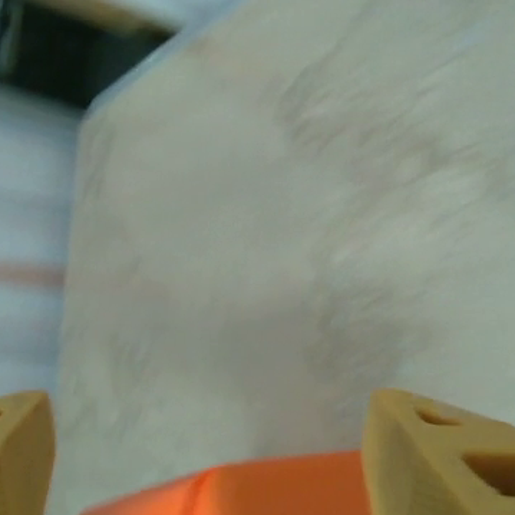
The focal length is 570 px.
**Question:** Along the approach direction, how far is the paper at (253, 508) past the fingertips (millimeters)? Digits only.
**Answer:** 100

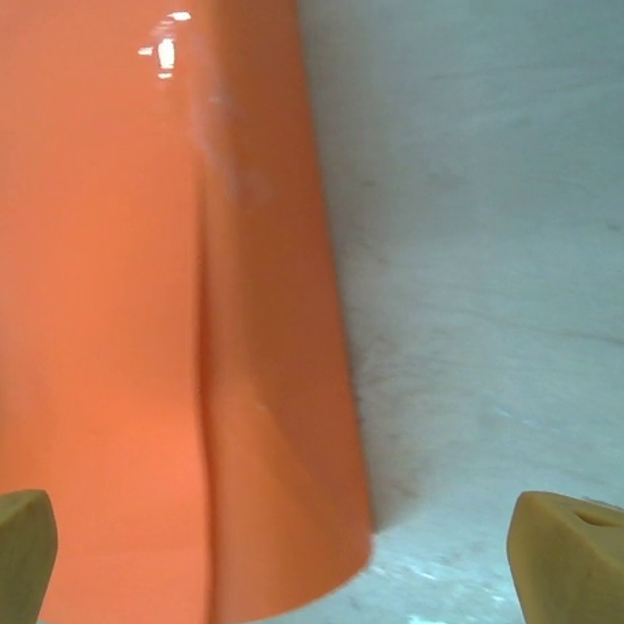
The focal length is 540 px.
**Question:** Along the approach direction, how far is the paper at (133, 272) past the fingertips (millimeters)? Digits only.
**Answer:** 86

